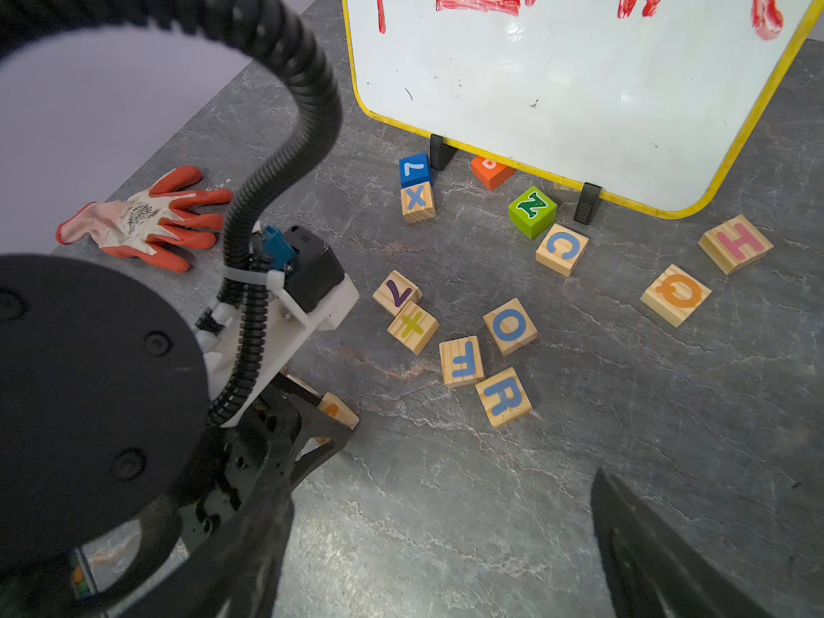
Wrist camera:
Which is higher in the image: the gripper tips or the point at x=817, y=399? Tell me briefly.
The point at x=817, y=399 is higher in the image.
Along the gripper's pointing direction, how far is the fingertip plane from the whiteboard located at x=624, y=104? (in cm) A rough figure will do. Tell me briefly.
Something like 20 cm.
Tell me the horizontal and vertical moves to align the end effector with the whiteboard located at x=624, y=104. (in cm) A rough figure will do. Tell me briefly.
Shift 12 cm to the right and 9 cm up.
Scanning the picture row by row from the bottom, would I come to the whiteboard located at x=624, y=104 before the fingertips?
No.
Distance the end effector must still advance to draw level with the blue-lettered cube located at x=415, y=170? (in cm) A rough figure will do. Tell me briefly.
Estimated 29 cm.
